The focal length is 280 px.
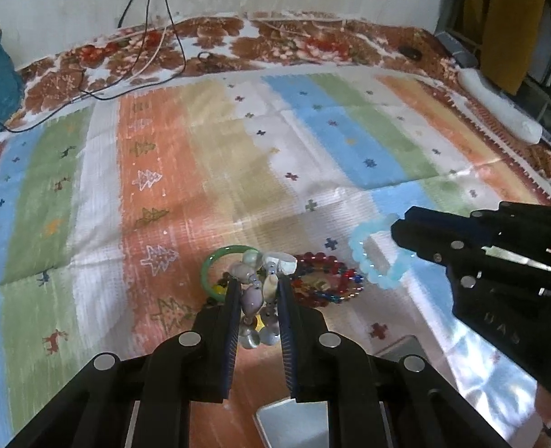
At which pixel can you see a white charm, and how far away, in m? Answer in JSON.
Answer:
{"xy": [281, 263], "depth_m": 0.125}

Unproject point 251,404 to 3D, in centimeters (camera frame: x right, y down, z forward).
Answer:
(-1.9, 15.9, 20.6)

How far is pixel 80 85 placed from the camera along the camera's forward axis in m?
0.499

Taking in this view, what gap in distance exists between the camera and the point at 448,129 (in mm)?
560

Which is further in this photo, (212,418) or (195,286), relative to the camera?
(195,286)

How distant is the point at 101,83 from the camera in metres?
0.506

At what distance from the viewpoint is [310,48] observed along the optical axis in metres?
0.705

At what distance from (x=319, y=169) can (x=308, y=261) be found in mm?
152

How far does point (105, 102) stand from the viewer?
1.492 feet

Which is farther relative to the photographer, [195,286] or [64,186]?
[64,186]

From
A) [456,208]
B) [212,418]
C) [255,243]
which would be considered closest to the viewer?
[212,418]

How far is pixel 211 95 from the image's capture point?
493 millimetres

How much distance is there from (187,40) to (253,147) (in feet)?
1.683

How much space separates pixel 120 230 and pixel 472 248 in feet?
1.091

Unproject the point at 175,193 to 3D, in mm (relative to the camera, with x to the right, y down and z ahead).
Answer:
(-128, -40, 340)

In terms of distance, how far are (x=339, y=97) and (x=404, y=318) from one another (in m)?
0.477

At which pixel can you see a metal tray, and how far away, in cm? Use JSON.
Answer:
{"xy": [299, 446], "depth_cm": 18.3}

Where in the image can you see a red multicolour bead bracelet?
[326, 281]

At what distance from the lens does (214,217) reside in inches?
12.66

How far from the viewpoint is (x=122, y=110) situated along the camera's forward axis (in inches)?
17.28
